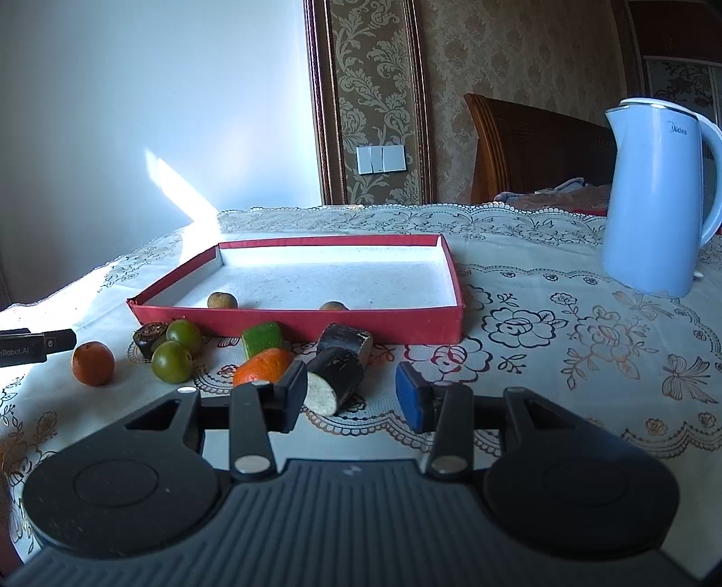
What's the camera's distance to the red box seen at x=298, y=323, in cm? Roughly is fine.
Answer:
26 cm
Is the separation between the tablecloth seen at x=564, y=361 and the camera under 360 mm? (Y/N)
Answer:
Y
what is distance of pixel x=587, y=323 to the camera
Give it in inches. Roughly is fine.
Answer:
10 in
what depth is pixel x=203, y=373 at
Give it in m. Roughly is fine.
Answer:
0.24 m
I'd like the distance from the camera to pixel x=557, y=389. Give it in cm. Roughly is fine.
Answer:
19 cm
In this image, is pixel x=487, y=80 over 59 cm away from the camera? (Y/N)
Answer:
Y
